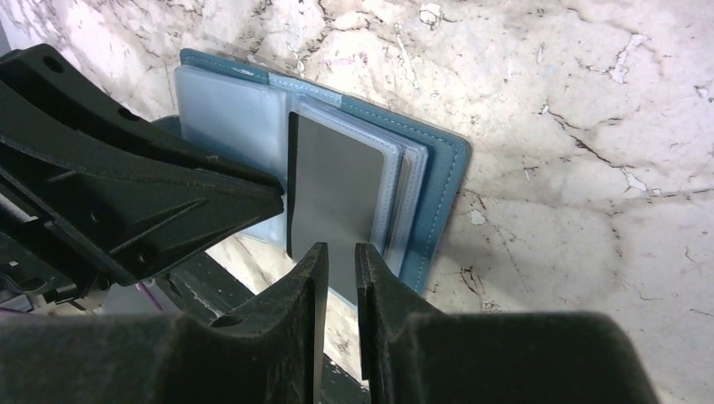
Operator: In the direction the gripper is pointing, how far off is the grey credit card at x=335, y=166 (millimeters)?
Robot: 33 millimeters
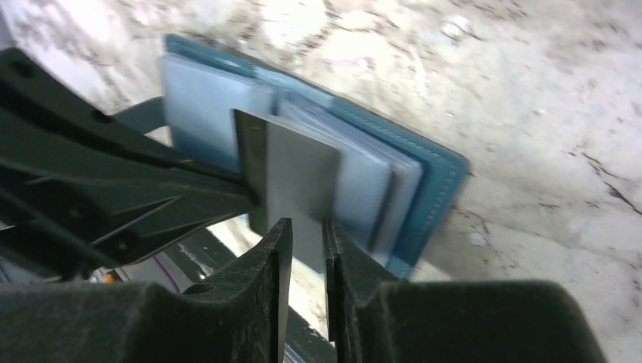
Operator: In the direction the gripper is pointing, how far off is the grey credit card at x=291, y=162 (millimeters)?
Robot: 20 millimeters
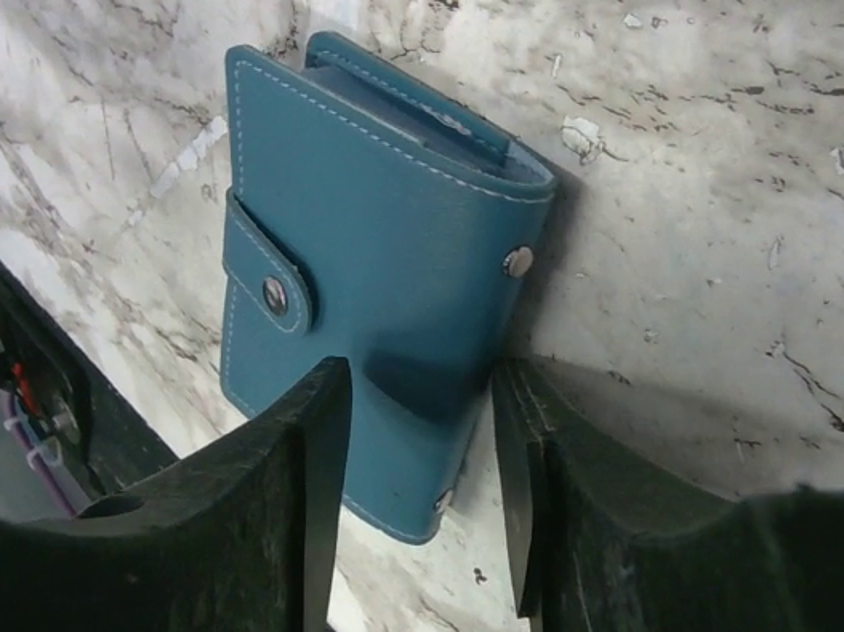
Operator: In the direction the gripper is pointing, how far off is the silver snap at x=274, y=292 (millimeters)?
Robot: 20 millimeters
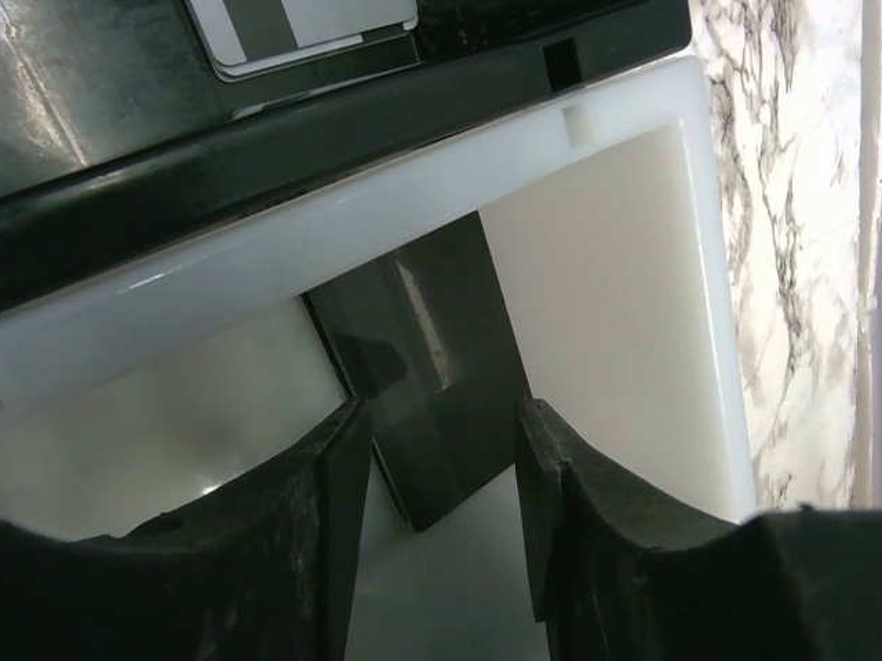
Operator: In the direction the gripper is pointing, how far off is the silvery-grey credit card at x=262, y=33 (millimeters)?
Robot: 57 millimeters
